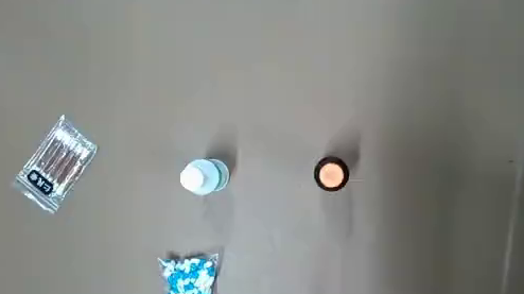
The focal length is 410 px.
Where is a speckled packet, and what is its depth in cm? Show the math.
Position in the image: (51, 172)
Endpoints: (32, 199), (80, 133)
Apparent size = √((80 - 32)² + (199 - 133)²) = 82 px
Real size ≈ 12.6 cm
Distance from the camera = focal length · real size / apparent size = 410 · 12.6 / 82 = 63.0 cm
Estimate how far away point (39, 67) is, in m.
0.596
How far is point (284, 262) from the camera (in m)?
0.602
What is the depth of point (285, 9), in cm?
57.2
